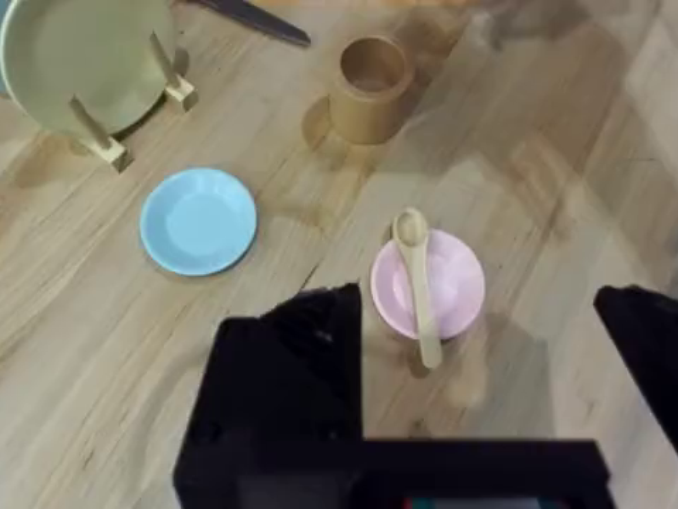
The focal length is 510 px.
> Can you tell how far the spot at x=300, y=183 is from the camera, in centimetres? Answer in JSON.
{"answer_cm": 38.2}
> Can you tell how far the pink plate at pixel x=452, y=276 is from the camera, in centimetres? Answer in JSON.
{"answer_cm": 35.6}
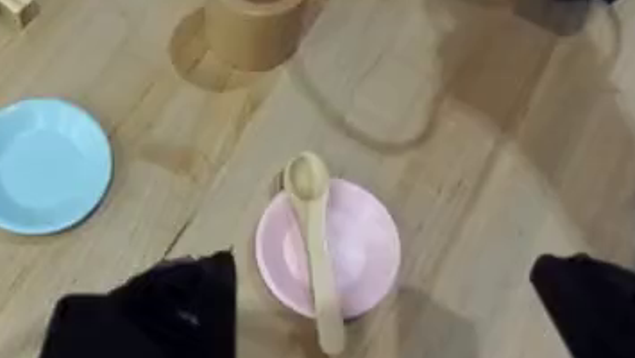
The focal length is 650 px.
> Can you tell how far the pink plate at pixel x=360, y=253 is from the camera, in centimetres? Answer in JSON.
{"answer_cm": 36.0}
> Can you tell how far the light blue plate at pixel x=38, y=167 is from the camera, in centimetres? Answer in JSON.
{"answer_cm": 34.7}
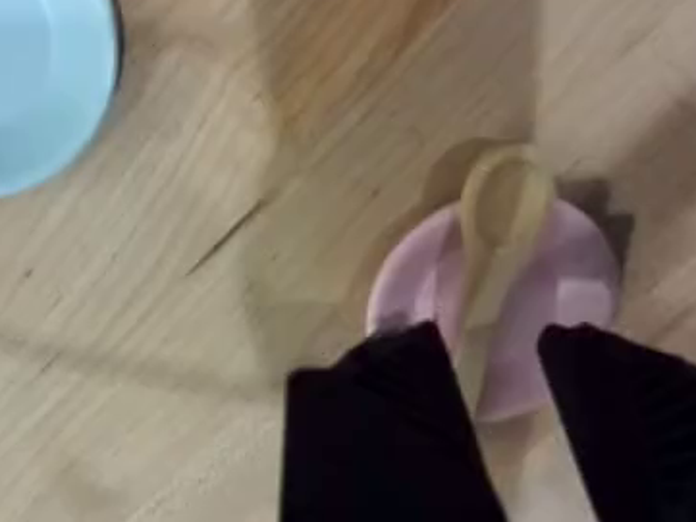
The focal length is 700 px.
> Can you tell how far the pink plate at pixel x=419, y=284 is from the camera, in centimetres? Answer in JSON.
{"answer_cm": 21.3}
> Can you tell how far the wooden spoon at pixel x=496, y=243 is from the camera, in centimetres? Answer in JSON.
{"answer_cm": 19.8}
